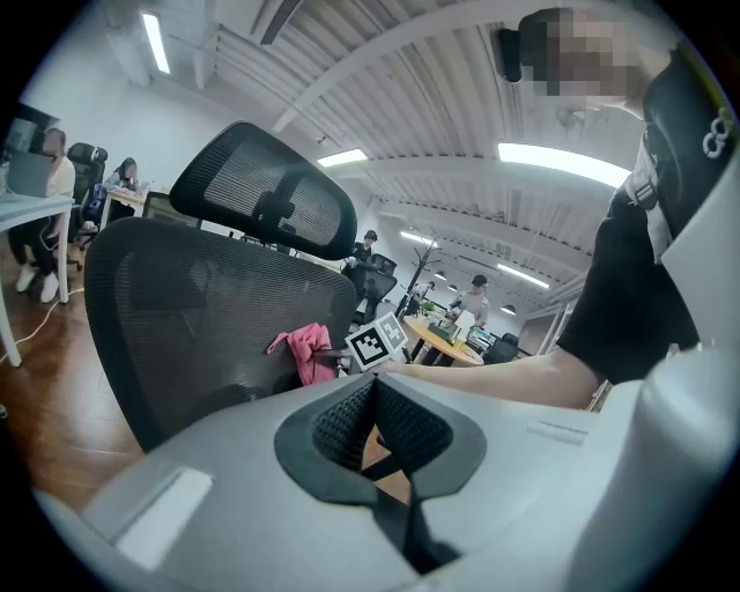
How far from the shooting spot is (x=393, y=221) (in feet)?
15.86

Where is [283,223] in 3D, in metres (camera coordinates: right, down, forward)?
(-0.164, -0.125, 0.290)

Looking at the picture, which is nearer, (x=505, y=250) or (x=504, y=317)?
(x=505, y=250)

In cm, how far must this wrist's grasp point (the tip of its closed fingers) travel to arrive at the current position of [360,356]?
18.7

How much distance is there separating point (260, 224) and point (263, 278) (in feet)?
0.30

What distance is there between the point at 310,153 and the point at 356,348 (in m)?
4.17

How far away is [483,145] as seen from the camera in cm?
150.7

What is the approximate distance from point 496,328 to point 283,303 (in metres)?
5.52

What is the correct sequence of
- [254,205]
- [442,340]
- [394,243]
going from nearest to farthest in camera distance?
[254,205], [442,340], [394,243]

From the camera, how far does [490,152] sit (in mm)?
1544

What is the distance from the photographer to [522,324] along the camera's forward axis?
3.91 metres

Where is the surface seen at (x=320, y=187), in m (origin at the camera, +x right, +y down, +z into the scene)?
(-0.100, -0.200, 0.301)

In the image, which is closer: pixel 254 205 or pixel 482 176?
pixel 254 205

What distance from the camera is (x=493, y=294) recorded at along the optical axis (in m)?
4.43

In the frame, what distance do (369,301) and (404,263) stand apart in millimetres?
2853

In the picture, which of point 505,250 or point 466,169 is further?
point 505,250

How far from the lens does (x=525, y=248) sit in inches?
101.54

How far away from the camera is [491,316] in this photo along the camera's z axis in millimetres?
4403

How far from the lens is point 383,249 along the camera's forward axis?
191.55 inches

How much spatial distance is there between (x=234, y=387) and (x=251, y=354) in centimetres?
6.3

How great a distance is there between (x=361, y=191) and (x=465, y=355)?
447.9 cm

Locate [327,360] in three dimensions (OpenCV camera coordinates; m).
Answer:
(-0.091, 0.139, 0.335)

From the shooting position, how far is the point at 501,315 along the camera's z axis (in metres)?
4.26

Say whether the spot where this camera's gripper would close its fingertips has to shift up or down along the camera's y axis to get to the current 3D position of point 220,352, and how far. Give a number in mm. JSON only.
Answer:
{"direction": "down", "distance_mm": 37}

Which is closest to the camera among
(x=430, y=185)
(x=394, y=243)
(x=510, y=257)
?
(x=430, y=185)

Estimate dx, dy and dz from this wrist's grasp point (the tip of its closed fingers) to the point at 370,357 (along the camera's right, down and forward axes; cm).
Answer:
(-1.2, 5.7, 17.2)

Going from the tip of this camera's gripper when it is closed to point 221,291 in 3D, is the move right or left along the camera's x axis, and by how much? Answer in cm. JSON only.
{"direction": "left", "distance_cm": 23.1}
